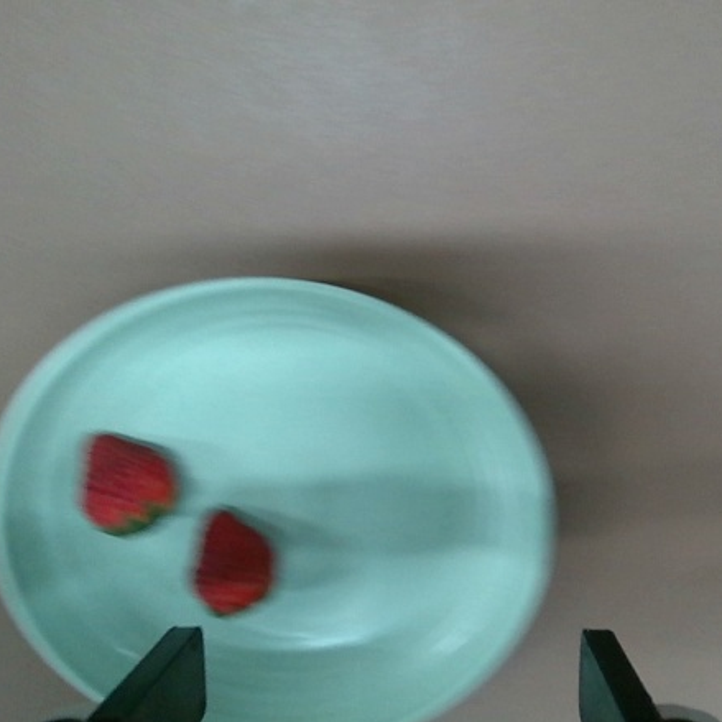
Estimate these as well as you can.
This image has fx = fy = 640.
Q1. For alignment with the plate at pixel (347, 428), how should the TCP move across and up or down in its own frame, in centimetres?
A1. left 2.3, up 4.5

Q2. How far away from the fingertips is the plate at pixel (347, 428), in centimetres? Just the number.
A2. 9.7

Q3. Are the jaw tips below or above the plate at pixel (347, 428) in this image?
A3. below

